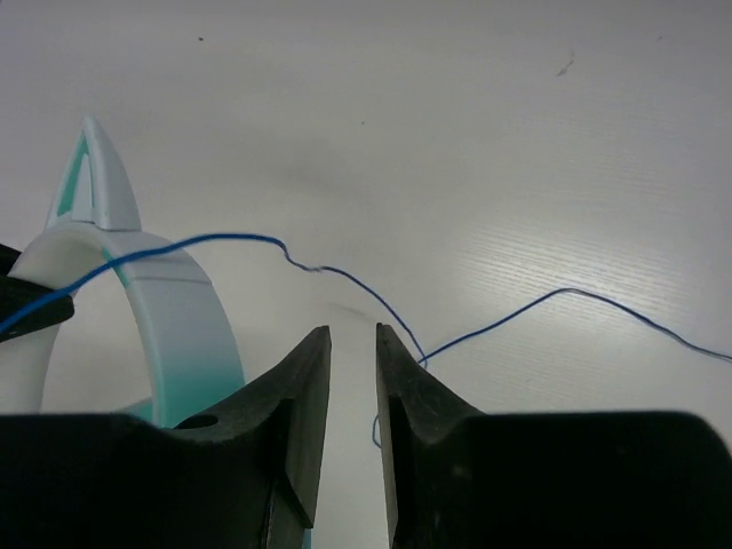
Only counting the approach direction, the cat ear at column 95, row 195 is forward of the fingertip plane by 4.2 cm.
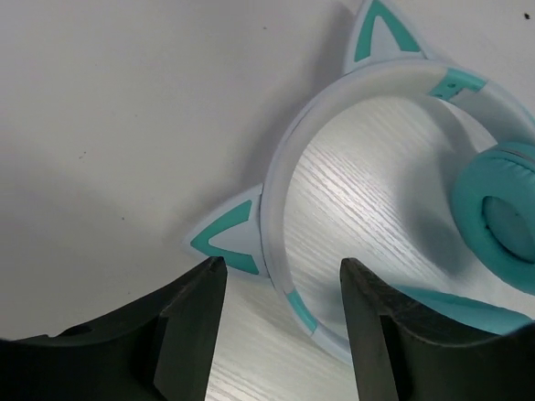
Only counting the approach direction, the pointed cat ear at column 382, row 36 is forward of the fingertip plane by 11.6 cm.
